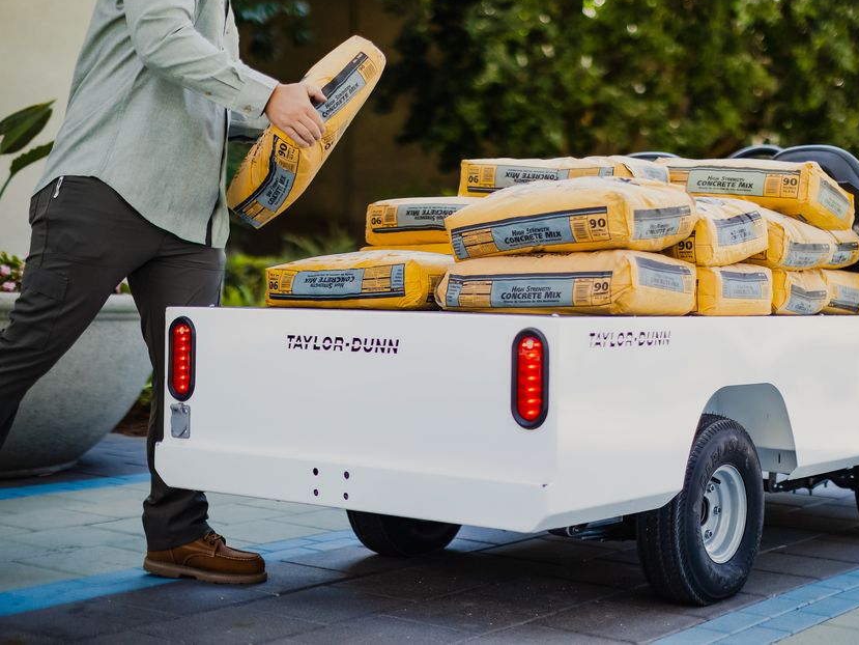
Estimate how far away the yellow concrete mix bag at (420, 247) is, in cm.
440.6
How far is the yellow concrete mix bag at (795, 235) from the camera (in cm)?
415.2
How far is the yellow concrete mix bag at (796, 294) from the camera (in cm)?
416.8
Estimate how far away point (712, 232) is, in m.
3.754
